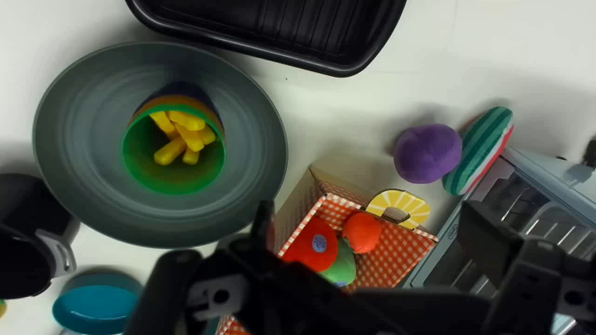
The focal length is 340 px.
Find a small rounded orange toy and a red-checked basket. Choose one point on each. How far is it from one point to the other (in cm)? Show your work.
Small rounded orange toy: at (362, 232), depth ~ 46.3 cm
Red-checked basket: at (396, 253), depth ~ 45.6 cm
Offset in the image plane ~ 5.3 cm
Depth offset = 46.3 - 45.6 = 0.7 cm
Straight-line distance = sqrt(offset in the image plane**2 + depth offset**2) = sqrt(5.3**2 + 0.7**2) = 5.3 cm
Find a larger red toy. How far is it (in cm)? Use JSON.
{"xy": [312, 243], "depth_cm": 41.9}
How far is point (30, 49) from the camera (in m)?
0.313
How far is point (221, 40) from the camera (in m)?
0.319
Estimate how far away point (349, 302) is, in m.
0.082
